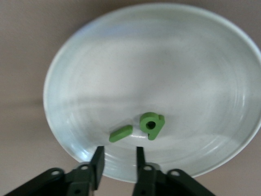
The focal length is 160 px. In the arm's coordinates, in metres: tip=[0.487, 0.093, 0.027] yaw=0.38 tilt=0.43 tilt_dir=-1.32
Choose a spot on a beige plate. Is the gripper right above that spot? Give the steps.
Beige plate: at (171, 65)
Going straight down, the gripper lands at: (123, 137)
Gap right in the image: about 0.045 m
Gap up in the image: about 0.089 m
Image right, in the arm's axes = (cos(yaw), sin(yaw)) = (cos(0.38), sin(0.38)) = (0.929, 0.371)
Image up, in the arm's axes = (-sin(yaw), cos(yaw)) = (-0.371, 0.929)
Move = gap right * image right + gap up * image up = 0.045 * (0.929, 0.371) + 0.089 * (-0.371, 0.929) = (0.009, 0.099) m
Goal = tip + move = (0.487, 0.093) + (0.009, 0.099) = (0.496, 0.192) m
Distance to move = sqrt(0.009^2 + 0.099^2) = 0.099 m
Lined up (within 0.02 m)? 0.099 >= 0.02, so no
